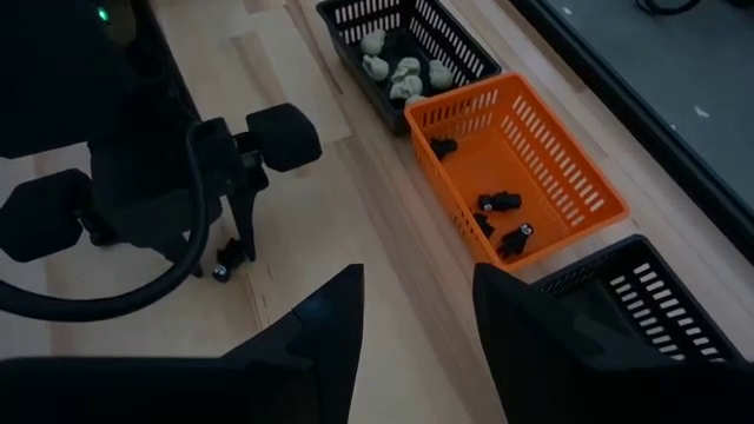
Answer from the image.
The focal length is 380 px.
For the black basket located at column 428, row 35 versus the orange basket located at column 520, row 157 in the camera frame, the vertical direction is up.
In order to be centred horizontally, the orange basket located at column 520, row 157 would have to be shifted to the left.
To line up with the gripper, the black basket located at column 428, row 35 should be shifted sideways, as seen in the image, to the left.
